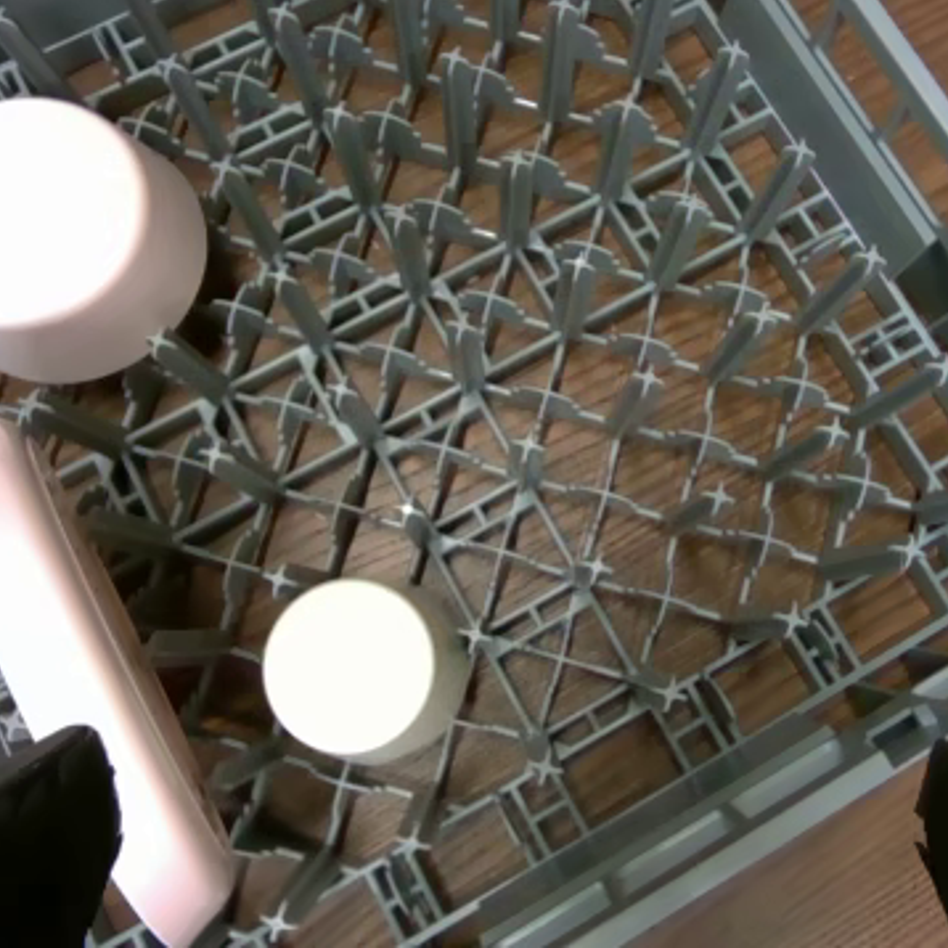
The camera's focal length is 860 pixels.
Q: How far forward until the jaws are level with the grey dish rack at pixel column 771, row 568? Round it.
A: 11 inches
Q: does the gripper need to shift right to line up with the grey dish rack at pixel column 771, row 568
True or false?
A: true
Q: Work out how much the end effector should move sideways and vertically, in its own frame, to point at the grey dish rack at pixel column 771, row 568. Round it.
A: 5 inches right / 5 inches down
